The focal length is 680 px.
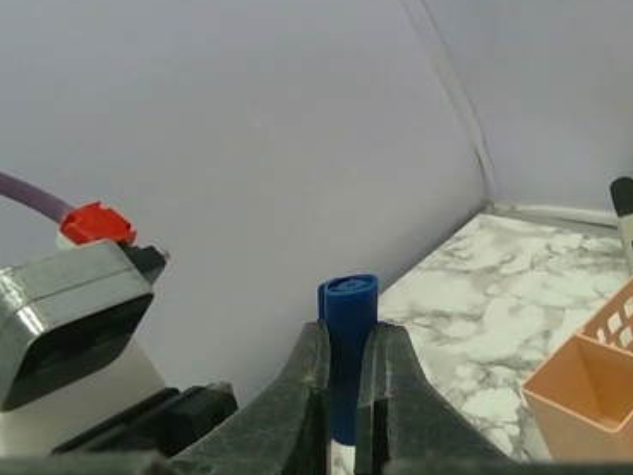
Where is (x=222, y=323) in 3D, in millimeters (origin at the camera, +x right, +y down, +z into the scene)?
(-105, 98, 780)

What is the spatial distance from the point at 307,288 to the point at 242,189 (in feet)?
0.484

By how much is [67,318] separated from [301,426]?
0.115 meters

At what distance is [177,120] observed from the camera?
0.723m

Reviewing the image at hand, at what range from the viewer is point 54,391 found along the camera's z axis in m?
0.208

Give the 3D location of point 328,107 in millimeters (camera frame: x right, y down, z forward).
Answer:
(16, -153, 800)

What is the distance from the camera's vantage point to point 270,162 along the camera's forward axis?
0.777 meters

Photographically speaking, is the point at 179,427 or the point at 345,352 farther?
the point at 179,427

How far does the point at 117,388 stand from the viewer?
8.91 inches

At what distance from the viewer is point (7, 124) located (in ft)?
2.142

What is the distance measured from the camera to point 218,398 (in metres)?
0.231

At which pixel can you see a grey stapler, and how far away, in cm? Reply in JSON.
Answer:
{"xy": [630, 220], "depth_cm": 63.8}

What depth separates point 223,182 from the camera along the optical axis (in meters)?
0.757

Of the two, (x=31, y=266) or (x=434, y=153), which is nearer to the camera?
(x=31, y=266)

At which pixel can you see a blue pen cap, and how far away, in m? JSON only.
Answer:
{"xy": [347, 306], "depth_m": 0.141}

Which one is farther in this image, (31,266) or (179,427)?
(179,427)

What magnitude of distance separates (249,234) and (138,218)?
4.90 inches

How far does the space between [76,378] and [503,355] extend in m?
0.494

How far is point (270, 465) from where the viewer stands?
0.074m
